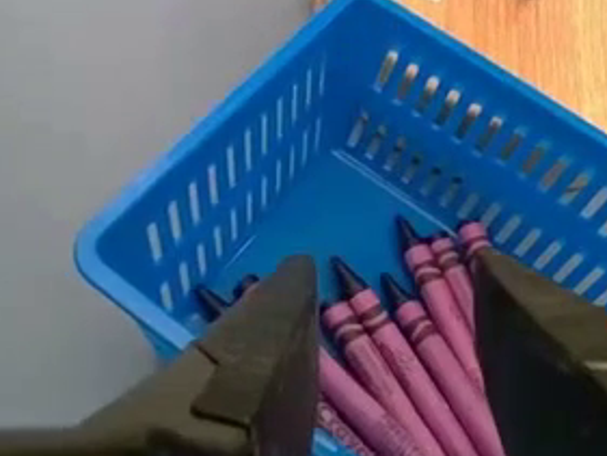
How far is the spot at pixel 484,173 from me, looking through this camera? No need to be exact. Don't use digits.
Two hundred five millimetres
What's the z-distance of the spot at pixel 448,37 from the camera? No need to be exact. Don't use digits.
One hundred eighty-eight millimetres
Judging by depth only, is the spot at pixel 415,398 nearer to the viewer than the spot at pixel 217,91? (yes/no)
Yes
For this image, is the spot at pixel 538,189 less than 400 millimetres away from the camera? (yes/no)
Yes
